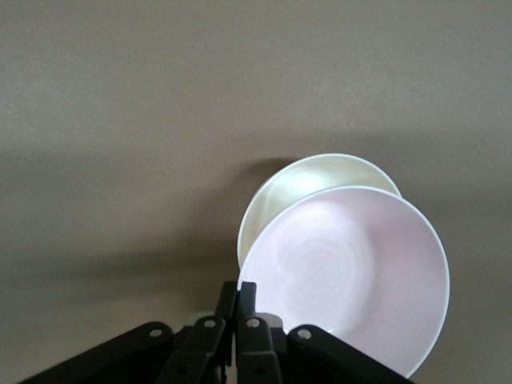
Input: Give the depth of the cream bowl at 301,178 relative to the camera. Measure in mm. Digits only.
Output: 235
